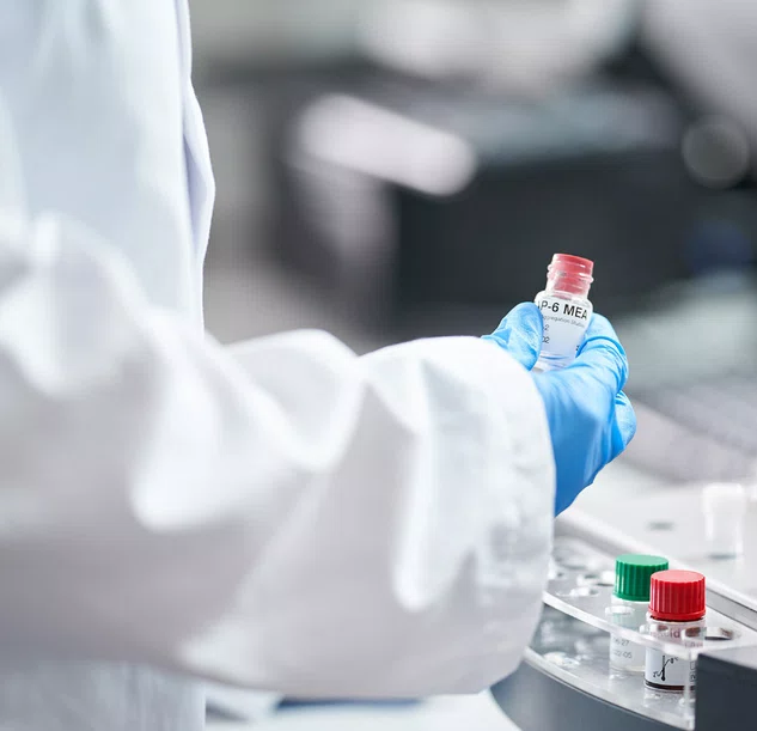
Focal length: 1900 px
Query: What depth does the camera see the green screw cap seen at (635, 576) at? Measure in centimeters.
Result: 77.9 cm from the camera.
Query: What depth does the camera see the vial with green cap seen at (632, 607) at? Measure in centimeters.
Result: 78.1 cm from the camera.
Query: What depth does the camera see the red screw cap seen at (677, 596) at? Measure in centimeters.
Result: 75.3 cm from the camera.
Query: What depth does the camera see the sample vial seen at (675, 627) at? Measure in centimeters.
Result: 75.1 cm from the camera.
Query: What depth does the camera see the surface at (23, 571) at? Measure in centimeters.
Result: 63.7 cm from the camera.
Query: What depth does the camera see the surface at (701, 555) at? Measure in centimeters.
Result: 83.8 cm from the camera.
